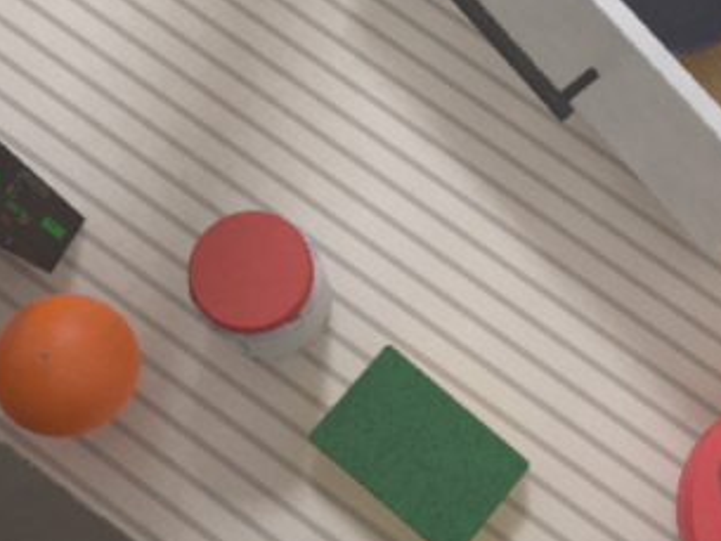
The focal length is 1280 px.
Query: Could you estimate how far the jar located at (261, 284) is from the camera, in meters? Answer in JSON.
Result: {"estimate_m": 0.694}
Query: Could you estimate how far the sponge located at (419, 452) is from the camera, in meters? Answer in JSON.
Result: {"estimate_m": 0.745}
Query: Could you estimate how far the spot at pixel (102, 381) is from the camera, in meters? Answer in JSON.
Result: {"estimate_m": 0.733}
